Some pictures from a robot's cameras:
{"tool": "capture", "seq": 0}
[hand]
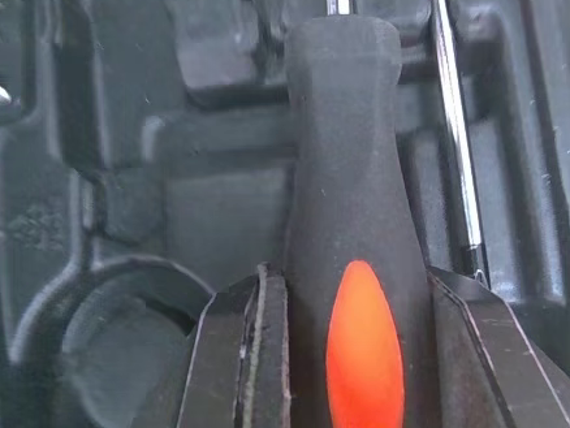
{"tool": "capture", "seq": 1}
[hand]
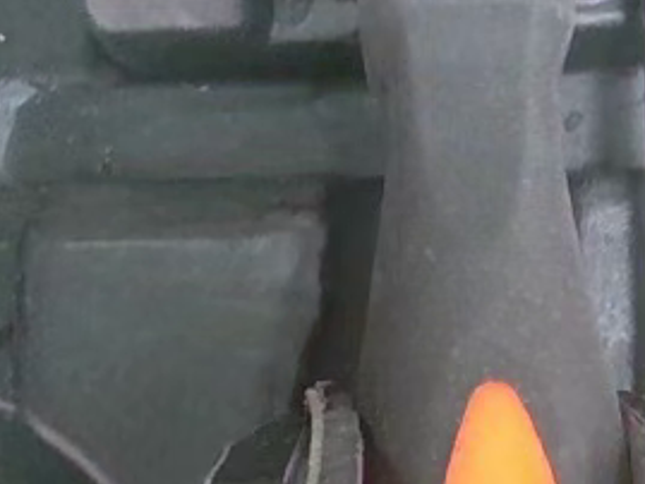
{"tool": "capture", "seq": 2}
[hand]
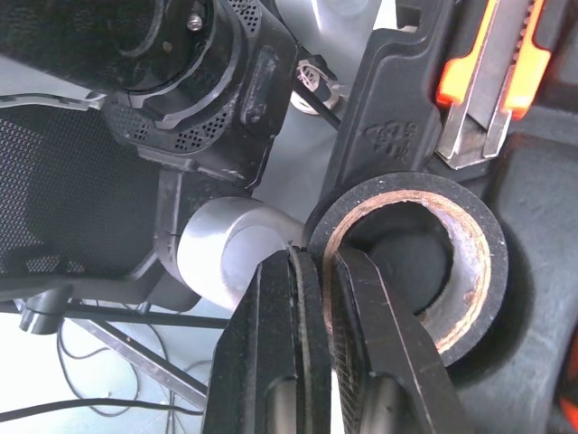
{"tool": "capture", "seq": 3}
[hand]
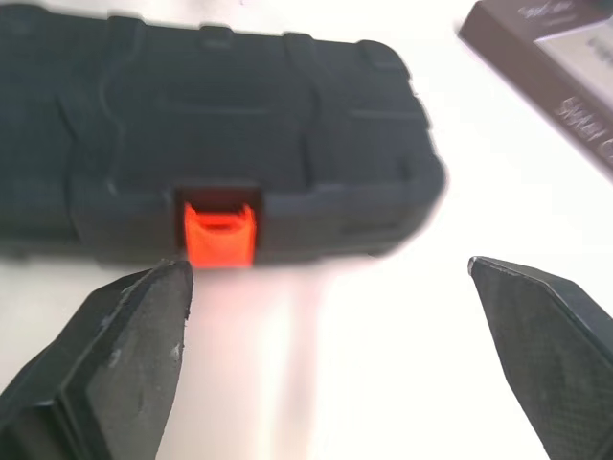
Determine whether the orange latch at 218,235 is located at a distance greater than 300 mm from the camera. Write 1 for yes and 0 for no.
0

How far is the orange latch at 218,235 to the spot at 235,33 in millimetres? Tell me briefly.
About 128 mm, straight-line.

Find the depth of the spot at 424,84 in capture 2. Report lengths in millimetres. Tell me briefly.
Looks like 112 mm.

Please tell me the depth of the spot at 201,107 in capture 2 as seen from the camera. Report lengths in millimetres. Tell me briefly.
Roughly 227 mm.

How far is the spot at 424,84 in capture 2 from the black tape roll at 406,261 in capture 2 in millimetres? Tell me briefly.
Roughly 57 mm.

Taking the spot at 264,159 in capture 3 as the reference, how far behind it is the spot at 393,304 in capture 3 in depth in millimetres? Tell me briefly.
Approximately 44 mm.

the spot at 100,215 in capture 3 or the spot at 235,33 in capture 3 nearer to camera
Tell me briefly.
The spot at 100,215 in capture 3, I think.

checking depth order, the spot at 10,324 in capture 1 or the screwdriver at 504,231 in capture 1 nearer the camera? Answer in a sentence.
The nearer one is the screwdriver at 504,231 in capture 1.

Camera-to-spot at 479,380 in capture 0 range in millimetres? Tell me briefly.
About 64 mm from the camera.

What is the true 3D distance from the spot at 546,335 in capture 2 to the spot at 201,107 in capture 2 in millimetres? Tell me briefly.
Somewhere around 209 mm.

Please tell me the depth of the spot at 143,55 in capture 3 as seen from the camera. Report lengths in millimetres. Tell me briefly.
Somewhere near 187 mm.

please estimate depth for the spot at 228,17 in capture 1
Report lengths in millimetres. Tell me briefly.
Approximately 112 mm.

